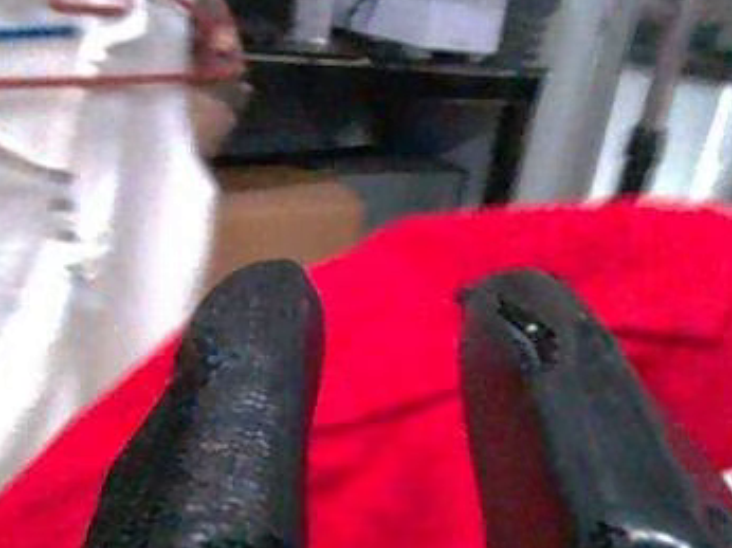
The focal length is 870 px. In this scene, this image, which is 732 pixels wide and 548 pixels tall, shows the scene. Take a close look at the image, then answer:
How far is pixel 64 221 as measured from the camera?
0.647 m

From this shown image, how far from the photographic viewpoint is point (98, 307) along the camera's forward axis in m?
0.699

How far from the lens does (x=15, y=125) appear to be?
0.591 m

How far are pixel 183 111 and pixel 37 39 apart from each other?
143 mm

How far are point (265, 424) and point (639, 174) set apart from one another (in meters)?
0.759

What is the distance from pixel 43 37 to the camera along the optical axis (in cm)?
59.2

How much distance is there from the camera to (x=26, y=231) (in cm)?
62.6

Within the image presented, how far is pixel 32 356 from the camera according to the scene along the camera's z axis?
0.653m

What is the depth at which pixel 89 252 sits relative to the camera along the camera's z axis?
0.671 metres

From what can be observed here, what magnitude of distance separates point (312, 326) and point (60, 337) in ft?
2.070

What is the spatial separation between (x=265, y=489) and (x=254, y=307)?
2.5 centimetres

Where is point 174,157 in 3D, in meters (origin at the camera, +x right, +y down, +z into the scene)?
(-0.160, -0.097, 0.711)

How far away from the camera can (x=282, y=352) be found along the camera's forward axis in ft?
0.252

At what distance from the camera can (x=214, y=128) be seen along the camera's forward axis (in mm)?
753

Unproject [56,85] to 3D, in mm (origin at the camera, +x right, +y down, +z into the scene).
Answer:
(-222, -135, 603)

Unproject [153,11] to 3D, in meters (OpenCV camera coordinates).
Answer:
(-0.164, -0.202, 0.651)
